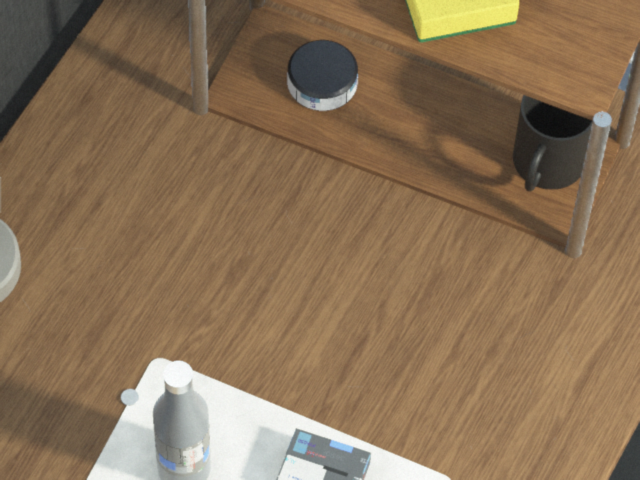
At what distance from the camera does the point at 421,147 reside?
2989 millimetres

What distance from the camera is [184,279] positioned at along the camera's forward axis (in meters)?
2.904

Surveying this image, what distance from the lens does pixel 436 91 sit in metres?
3.029

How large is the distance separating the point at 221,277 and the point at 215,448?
219mm

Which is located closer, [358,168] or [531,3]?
[531,3]

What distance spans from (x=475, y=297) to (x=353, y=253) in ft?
0.500

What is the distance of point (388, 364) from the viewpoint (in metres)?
2.854

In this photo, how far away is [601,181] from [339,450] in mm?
481

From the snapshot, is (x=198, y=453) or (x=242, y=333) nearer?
(x=198, y=453)

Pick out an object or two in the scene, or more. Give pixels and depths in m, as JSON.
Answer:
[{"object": "mug", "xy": [549, 145], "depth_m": 2.880}, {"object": "coin", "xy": [130, 397], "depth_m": 2.823}]

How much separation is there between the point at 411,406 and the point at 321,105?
0.401 m

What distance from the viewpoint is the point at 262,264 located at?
291.6cm

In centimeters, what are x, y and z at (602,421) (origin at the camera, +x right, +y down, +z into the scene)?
(31.9, 20.5, 282.4)

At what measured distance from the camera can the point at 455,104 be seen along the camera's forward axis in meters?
3.020

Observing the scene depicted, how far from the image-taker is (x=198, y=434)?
2.658m

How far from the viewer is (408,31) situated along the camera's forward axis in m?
2.733

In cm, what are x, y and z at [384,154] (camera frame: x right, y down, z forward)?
(7.7, -10.2, 298.3)

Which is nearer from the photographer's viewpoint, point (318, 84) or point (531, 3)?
point (531, 3)
